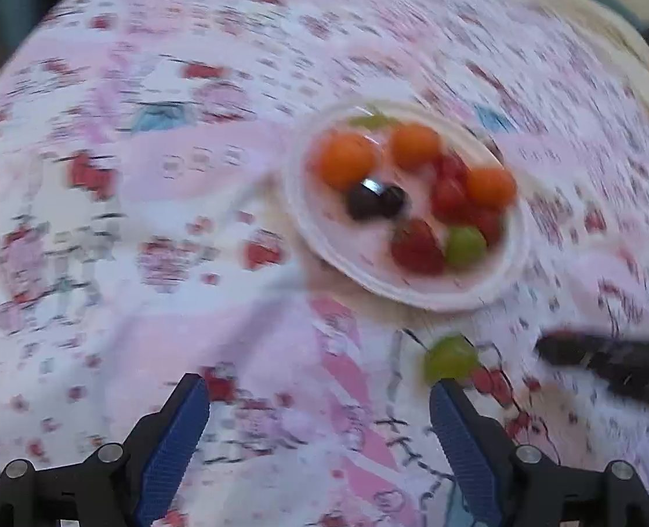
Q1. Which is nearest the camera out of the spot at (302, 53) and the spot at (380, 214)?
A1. The spot at (380, 214).

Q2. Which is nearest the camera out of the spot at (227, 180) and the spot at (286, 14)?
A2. The spot at (227, 180).

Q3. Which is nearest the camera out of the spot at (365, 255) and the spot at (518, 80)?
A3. The spot at (365, 255).

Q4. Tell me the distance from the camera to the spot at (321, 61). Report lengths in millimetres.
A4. 332 mm.

